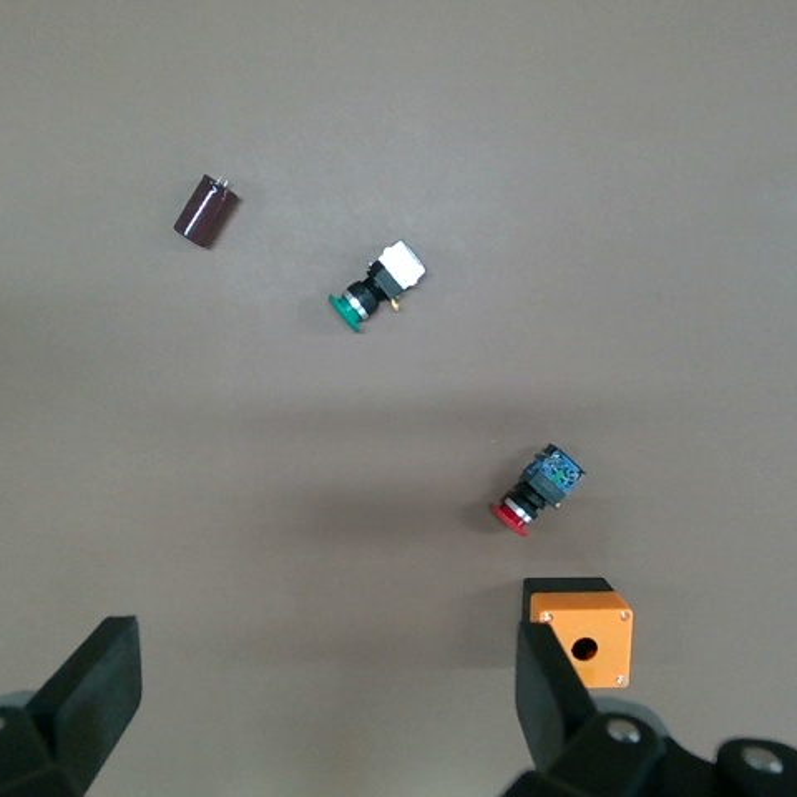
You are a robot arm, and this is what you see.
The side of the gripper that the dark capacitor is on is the left.
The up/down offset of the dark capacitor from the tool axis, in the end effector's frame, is 0.176m up.
